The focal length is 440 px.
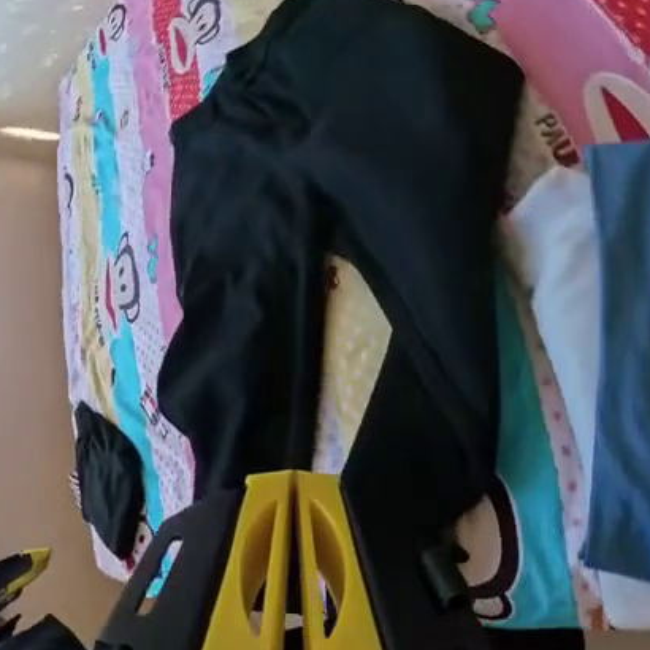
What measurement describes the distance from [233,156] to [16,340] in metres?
1.256

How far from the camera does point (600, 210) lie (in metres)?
0.299

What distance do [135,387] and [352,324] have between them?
1.752ft

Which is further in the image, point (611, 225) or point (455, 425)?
point (455, 425)

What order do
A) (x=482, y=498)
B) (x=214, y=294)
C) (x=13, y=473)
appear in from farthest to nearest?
(x=13, y=473), (x=214, y=294), (x=482, y=498)

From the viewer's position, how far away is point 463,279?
41.9cm

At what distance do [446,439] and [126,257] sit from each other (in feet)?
2.568

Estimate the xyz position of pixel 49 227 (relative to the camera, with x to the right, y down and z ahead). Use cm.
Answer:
(-108.9, -47.8, 165.8)

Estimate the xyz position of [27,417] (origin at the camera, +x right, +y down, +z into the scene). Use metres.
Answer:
(-1.054, 0.258, 1.347)

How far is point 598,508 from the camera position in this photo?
0.254 metres

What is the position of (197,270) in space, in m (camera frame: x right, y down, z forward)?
(-0.190, -0.090, 0.678)

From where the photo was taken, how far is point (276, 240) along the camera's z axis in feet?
1.906

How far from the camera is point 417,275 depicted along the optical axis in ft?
1.471

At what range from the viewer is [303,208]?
0.549m

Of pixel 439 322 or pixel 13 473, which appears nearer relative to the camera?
pixel 439 322

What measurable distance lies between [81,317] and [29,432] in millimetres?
628

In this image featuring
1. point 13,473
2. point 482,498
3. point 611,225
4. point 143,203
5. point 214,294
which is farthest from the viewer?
point 13,473

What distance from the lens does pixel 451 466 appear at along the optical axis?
410 mm

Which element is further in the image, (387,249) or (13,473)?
(13,473)

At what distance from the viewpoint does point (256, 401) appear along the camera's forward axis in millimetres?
570

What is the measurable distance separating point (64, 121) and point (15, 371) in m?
0.911

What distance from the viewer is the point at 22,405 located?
1351 mm

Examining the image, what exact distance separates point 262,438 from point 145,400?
0.356m
